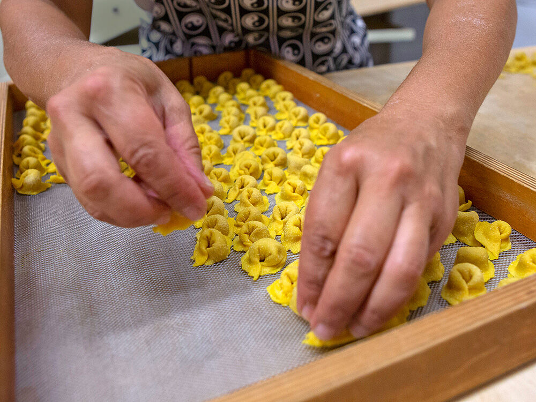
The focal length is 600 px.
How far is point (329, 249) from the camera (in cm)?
30.8
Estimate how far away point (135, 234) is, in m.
0.463
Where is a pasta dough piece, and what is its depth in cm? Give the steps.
Location: (463, 283)
Edge pixels: (445, 299), (479, 269)
Size in pixels = sqrt((479 - 445)^2 + (299 - 269)^2) = 45 px
Real size ≈ 2.9 cm
Depth = focal length * real size / size in pixels = 600 * 2.9 / 45 = 38.7 cm
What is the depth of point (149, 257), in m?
0.439
